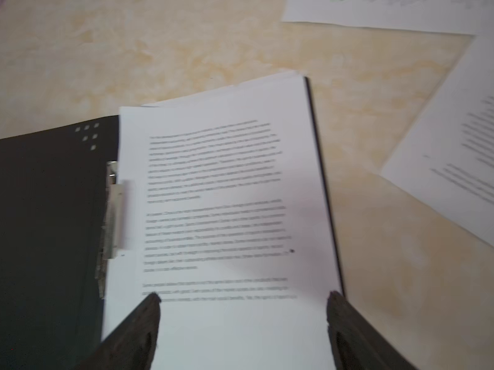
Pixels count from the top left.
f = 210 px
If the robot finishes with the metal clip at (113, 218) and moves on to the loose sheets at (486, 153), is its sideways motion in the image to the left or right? Right.
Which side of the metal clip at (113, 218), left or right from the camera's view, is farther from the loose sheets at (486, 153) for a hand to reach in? Left.
